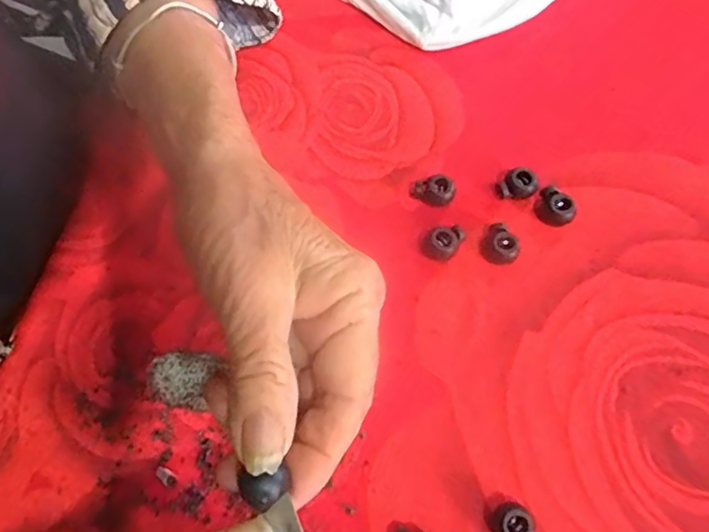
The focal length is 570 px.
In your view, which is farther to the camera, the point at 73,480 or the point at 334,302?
the point at 73,480

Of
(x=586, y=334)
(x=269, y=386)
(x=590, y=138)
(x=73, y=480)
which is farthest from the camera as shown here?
(x=590, y=138)

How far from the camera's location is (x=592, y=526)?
0.787ft

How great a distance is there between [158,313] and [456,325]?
0.14 meters

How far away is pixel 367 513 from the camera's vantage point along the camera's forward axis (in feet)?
0.78

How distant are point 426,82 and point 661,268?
0.490ft

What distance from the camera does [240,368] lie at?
178 millimetres

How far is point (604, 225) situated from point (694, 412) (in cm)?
8.9

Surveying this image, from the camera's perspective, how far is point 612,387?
0.26 meters

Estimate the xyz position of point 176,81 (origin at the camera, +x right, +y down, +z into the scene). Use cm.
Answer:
(-7.5, -7.8, 23.3)

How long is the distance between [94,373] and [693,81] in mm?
334

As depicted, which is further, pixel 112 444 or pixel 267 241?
pixel 112 444

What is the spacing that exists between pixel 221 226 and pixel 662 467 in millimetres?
204

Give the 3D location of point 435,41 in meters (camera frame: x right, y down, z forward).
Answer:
(0.044, -0.123, 0.309)

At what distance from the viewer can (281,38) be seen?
316mm

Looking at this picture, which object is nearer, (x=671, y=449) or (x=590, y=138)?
(x=671, y=449)

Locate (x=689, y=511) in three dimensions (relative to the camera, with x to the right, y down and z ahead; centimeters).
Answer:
(13.3, 9.7, 24.2)

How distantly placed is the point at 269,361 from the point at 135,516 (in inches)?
4.09

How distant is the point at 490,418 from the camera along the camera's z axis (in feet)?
0.83

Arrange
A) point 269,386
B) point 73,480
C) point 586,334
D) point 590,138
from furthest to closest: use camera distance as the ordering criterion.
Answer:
point 590,138, point 586,334, point 73,480, point 269,386

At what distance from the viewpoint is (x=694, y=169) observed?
294mm

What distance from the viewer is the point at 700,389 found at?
0.26m

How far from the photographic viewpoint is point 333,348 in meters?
0.19
